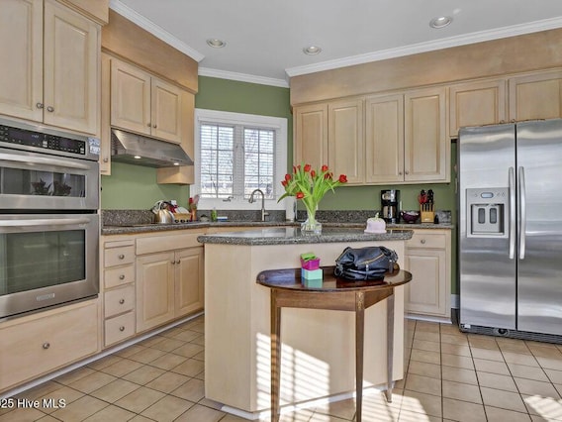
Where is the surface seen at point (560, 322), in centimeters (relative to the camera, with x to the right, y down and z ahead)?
(228, 91, 266)

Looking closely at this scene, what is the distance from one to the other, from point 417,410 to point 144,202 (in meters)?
3.04

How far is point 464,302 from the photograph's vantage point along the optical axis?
2.98m

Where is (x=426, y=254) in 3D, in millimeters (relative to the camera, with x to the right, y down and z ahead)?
(1457, 429, 3295)

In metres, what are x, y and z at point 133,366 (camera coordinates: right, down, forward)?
(-1.07, 1.12, 2.47)

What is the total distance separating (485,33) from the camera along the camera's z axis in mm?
3191

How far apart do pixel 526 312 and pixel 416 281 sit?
0.93 metres

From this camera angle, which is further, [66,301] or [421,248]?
[421,248]

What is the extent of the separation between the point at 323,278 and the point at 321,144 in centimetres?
261

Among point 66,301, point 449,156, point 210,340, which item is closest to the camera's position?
point 210,340

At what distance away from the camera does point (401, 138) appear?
365 centimetres

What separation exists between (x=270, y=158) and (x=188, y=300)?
82.6 inches

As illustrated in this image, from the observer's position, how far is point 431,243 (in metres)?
3.27

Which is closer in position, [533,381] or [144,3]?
[533,381]

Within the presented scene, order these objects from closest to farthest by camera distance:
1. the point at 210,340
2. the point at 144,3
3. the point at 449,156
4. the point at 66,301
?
the point at 210,340 → the point at 66,301 → the point at 144,3 → the point at 449,156

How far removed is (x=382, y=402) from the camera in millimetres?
1934

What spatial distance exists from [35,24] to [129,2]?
963 mm

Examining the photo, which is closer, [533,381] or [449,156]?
[533,381]

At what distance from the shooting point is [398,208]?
3880 millimetres

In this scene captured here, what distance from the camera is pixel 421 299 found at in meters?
3.33

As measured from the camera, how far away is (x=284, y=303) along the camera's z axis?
64.4 inches

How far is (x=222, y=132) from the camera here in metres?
4.26

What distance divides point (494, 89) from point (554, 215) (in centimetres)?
137
